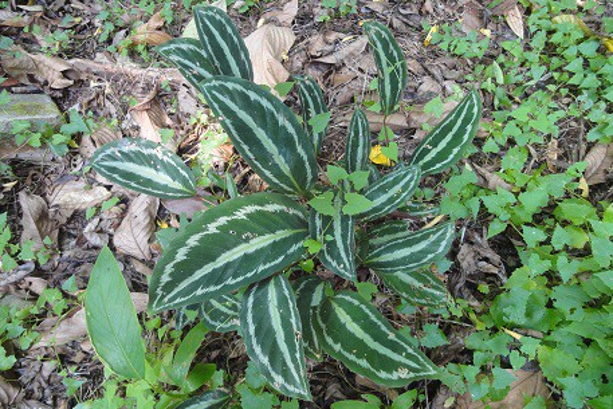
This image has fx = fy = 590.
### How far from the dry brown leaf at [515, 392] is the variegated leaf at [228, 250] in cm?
37.3 cm

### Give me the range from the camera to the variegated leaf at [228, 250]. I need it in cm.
57.0 cm

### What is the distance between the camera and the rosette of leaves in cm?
63.8 cm

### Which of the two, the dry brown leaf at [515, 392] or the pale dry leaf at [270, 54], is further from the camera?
The pale dry leaf

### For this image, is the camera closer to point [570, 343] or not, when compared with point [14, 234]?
Yes

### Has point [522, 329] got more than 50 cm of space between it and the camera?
Yes

